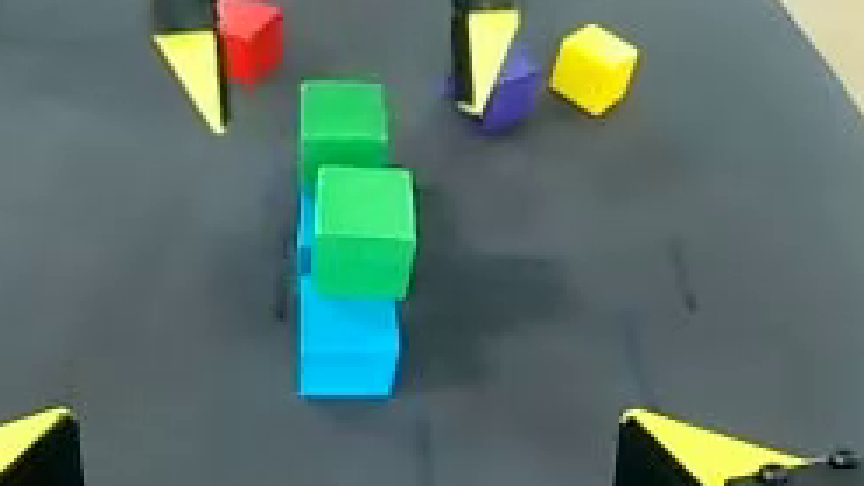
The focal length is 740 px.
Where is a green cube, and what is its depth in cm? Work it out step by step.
Pixel: (365, 204)
Edges: (363, 169), (363, 298)
Span in the image = 298 - 169 = 129 px
Physical span: about 4.0 cm
Distance from the camera = focal length * physical span / span in the image = 740 * 4.0 / 129 = 22.9 cm
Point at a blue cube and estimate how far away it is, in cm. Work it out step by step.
Pixel: (348, 337)
Edges: (299, 337), (400, 337)
Span in the image = 400 - 299 = 101 px
Physical span: about 3.1 cm
Distance from the camera = focal length * physical span / span in the image = 740 * 3.1 / 101 = 22.7 cm
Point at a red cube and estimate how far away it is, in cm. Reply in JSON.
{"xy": [250, 22], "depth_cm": 34.8}
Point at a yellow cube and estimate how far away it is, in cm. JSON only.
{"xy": [599, 64], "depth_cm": 35.3}
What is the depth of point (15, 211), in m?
0.28
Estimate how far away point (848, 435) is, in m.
0.23
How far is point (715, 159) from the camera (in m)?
0.35
